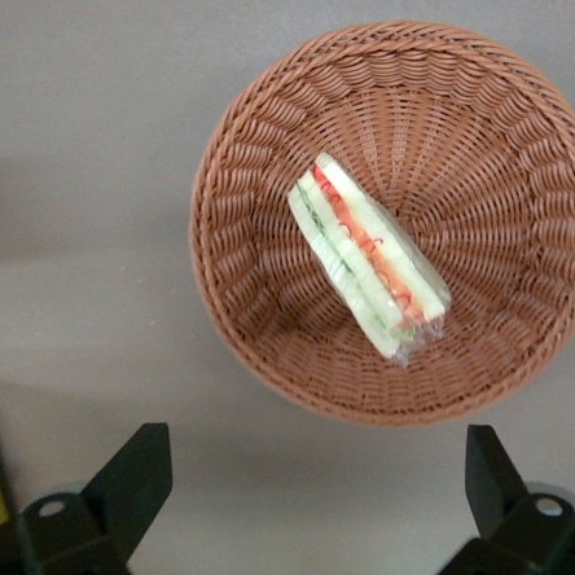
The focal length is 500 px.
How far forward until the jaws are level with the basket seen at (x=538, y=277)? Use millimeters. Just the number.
231
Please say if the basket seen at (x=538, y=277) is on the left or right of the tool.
right
